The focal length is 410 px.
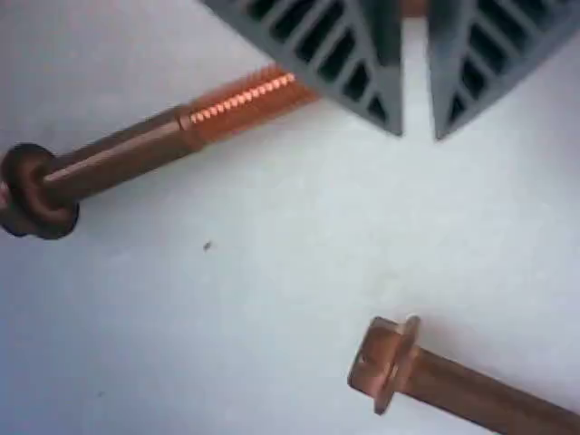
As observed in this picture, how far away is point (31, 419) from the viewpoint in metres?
0.13

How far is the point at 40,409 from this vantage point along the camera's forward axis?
134 mm

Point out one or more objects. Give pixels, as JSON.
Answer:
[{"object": "copper bolt", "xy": [119, 158]}]

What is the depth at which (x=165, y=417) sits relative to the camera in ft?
0.47

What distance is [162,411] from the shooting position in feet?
0.47
